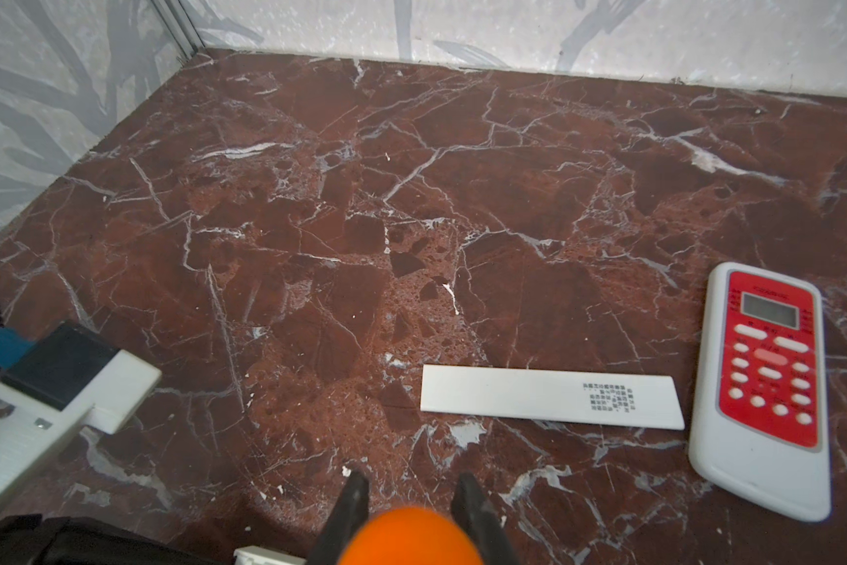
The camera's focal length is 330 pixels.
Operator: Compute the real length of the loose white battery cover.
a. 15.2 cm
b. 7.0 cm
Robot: a
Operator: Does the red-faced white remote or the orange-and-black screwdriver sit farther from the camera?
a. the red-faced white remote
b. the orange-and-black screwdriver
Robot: a
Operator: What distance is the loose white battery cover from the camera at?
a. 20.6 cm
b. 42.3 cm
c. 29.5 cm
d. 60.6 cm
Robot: a
